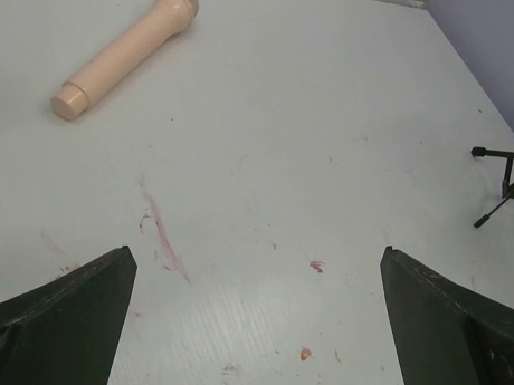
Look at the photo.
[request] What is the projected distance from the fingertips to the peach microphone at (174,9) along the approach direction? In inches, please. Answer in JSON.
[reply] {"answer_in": 15.9}
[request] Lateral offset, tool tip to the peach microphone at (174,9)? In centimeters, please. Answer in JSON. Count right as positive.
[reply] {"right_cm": -10.7}
